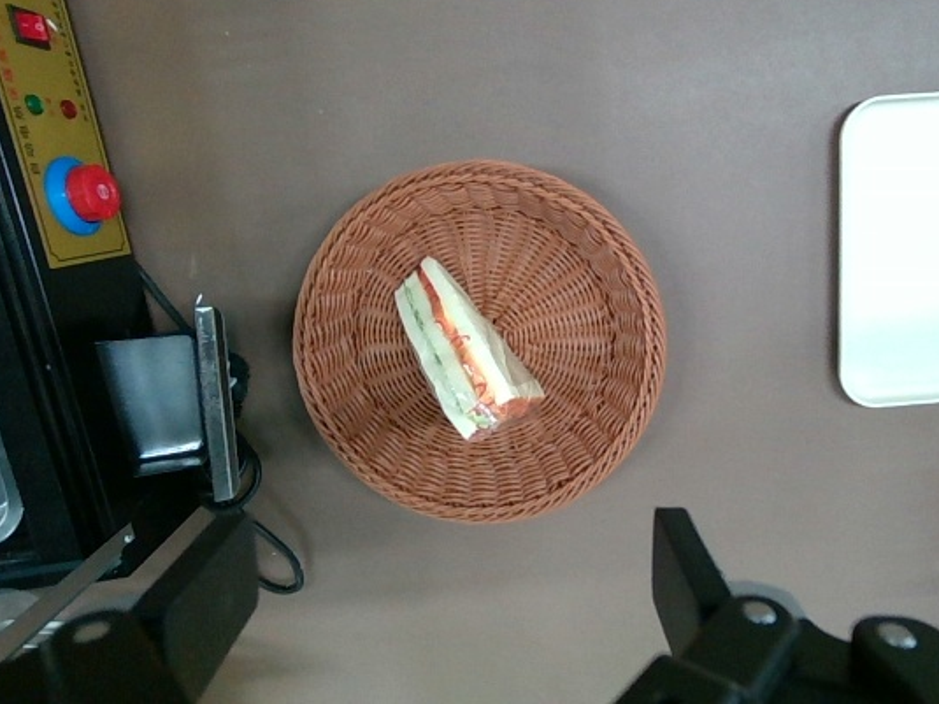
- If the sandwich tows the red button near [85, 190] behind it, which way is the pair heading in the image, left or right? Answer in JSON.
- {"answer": "right"}
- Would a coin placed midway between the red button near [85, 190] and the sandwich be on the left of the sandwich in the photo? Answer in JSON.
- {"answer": "yes"}
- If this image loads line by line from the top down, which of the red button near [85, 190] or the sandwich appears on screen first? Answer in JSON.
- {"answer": "the red button"}
